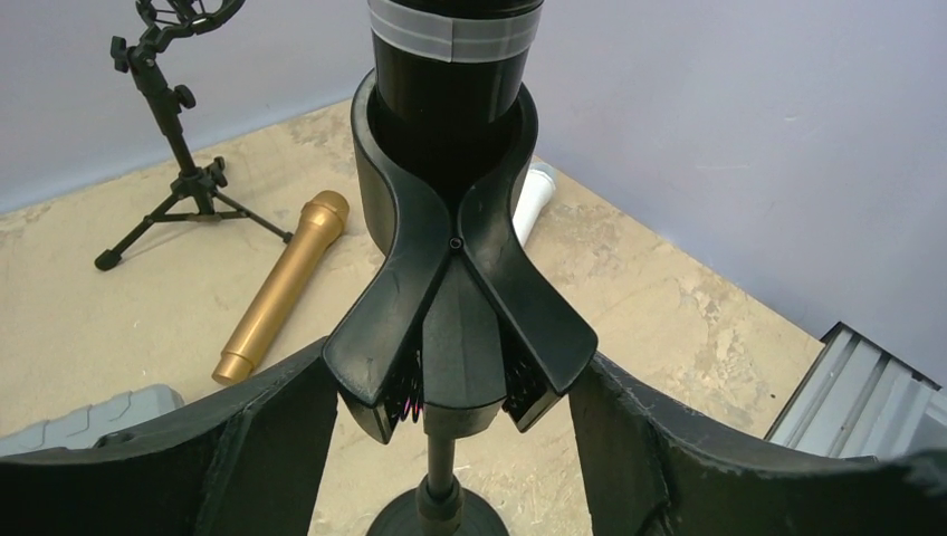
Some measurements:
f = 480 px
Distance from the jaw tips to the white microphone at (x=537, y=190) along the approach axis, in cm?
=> Around 37.3 centimetres.
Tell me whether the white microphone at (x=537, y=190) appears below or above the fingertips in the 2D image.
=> Above.
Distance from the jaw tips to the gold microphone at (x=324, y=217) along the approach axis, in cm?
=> Around 30.2 centimetres.
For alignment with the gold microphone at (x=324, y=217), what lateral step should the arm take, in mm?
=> 157 millimetres to the left.
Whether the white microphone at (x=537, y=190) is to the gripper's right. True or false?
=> True.
